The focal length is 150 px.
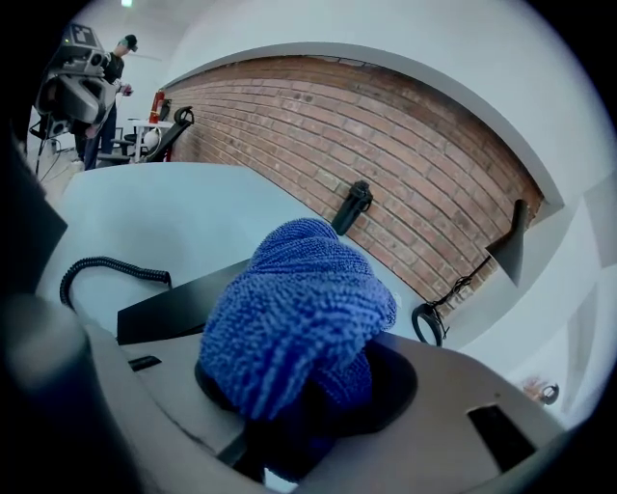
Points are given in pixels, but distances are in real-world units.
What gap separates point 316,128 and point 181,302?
2.333ft

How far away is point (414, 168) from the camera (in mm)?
410

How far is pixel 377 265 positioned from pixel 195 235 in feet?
1.85

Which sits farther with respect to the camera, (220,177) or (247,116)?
(247,116)

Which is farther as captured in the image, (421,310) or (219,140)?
(219,140)

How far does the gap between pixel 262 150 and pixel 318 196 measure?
418mm

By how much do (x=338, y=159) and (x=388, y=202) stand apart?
0.841ft

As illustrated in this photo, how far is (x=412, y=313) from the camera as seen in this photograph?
1.262ft

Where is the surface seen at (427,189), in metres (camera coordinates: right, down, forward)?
(0.413, -0.200, 0.409)

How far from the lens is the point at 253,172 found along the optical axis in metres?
0.70

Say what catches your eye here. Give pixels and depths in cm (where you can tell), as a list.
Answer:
- telephone (184, 299): 10.6 cm
- cloth (293, 318)

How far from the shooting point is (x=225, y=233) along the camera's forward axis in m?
0.28

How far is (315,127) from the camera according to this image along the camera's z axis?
0.52m

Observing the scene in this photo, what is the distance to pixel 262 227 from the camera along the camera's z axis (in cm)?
36.6

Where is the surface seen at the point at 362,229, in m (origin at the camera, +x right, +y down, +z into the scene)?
(0.212, -0.071, 0.565)

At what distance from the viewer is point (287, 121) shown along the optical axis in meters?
0.57

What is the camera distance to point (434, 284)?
477 millimetres

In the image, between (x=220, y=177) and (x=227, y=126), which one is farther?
(x=227, y=126)
